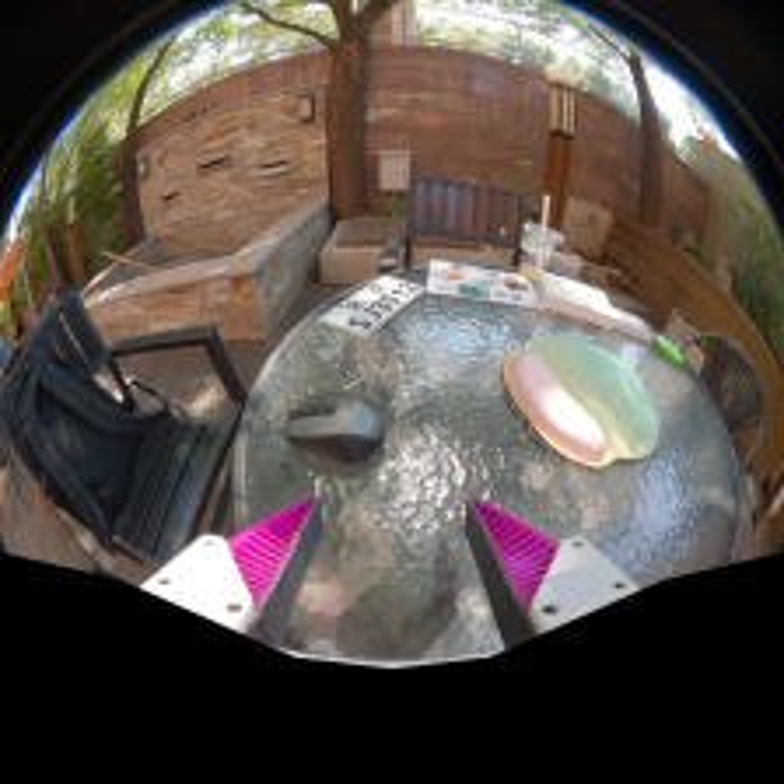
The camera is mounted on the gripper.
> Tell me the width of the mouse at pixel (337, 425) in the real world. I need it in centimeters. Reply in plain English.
The mouse at pixel (337, 425) has a width of 5.7 centimeters.
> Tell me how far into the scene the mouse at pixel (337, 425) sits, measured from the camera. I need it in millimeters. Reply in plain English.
The distance between the lens and the mouse at pixel (337, 425) is 258 millimeters.
